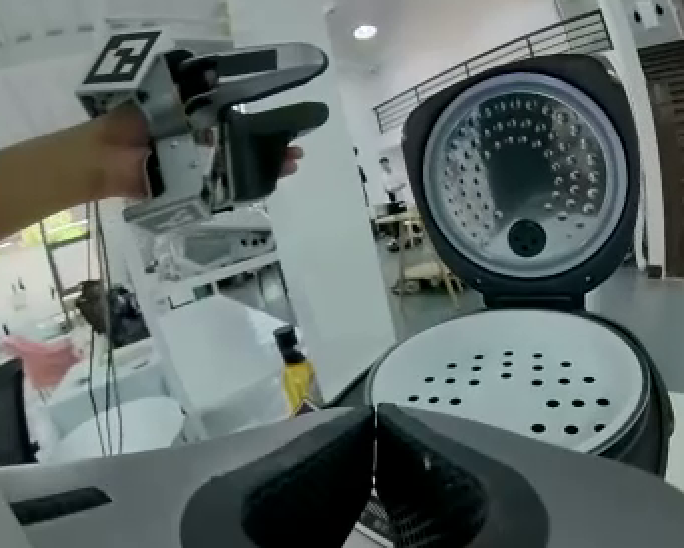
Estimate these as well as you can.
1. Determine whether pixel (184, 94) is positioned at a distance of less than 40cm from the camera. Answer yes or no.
Yes.
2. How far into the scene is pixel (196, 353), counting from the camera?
143.3cm.
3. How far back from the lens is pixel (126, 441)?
76.4cm.
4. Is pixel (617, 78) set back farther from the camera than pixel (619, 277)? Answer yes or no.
No.
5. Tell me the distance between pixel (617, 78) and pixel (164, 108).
36.9cm.
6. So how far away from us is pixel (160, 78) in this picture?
16.5cm.
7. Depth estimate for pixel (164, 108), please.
16.6cm.
